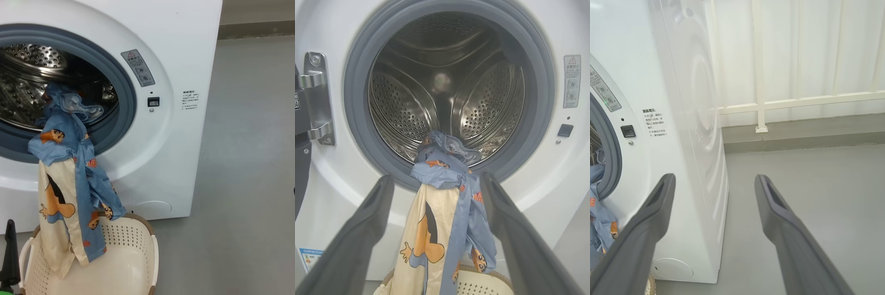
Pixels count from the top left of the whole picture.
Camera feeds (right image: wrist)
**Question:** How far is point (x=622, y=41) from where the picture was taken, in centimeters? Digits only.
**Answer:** 26.3

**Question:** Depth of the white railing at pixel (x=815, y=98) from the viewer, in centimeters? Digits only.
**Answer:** 124.7

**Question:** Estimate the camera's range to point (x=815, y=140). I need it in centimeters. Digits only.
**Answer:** 118.9

